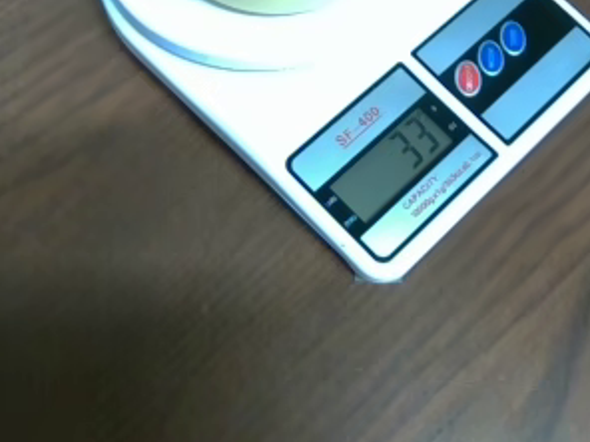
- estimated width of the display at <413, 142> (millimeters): 20
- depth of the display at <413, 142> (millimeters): 255
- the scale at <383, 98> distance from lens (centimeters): 25.9
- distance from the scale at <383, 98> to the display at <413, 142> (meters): 0.022
